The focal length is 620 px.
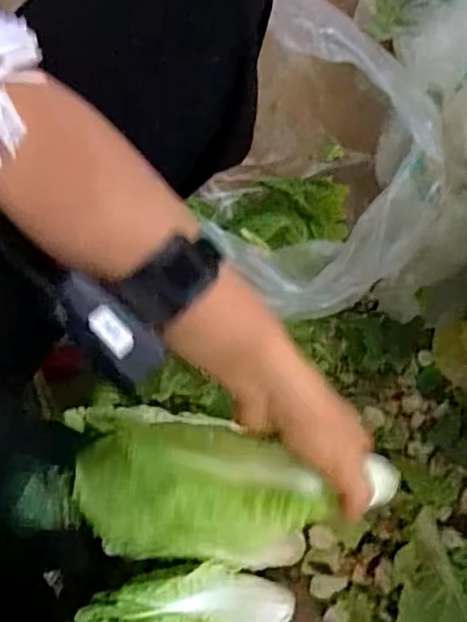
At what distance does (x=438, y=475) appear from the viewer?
647 millimetres

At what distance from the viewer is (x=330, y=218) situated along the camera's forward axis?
0.69 m

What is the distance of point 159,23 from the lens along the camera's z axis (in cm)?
37.5

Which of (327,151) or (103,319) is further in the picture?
(327,151)

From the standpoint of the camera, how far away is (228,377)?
348 mm

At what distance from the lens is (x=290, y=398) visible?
0.35 metres

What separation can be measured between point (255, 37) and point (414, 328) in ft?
1.30

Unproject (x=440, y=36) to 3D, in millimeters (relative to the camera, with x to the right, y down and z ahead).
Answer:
(215, -286, 637)

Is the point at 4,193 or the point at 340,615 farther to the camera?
the point at 340,615

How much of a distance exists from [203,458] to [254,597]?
280mm

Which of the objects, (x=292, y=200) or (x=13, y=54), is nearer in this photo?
(x=13, y=54)

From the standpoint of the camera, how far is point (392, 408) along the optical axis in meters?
0.66

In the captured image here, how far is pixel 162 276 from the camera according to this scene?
1.108 feet

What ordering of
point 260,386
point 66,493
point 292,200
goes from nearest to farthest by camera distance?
point 260,386, point 66,493, point 292,200

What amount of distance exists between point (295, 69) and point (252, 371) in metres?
0.48

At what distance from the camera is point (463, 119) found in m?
0.56

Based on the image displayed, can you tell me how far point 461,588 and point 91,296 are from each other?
0.50 m

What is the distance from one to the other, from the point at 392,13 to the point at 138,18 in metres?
0.34

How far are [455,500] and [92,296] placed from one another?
1.569 ft

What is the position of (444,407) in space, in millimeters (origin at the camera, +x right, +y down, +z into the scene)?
(223, 102, 661)

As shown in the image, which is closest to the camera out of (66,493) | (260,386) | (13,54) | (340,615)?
(13,54)

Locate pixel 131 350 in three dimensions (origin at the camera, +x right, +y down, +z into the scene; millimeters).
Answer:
(-54, 21, 326)

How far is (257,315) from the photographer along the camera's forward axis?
1.119ft
